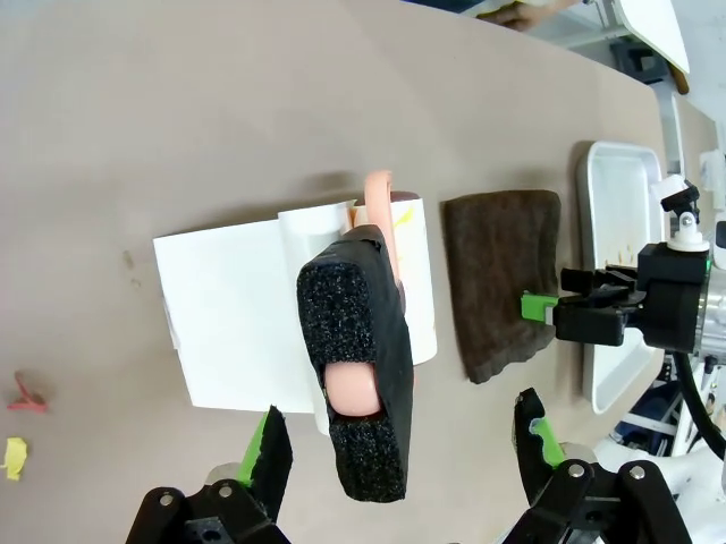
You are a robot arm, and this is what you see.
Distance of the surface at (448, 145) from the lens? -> 32.1 cm
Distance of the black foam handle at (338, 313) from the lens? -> 11.1 cm
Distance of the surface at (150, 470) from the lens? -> 21.6 cm
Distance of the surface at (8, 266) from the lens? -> 16.4 cm
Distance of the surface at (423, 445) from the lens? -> 33.9 cm
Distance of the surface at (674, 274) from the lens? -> 26.2 cm
